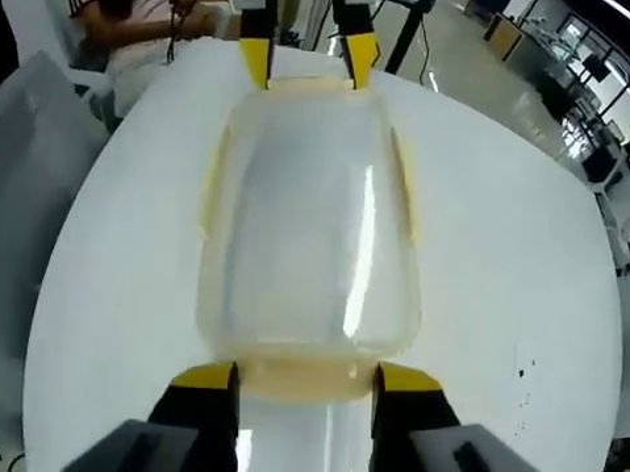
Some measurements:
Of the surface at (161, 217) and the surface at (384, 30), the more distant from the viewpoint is the surface at (384, 30).
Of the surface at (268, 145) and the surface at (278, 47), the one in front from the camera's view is the surface at (268, 145).
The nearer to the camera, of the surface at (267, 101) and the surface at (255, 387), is the surface at (255, 387).
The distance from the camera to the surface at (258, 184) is 0.17m.
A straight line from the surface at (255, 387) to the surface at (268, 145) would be 0.14m long.
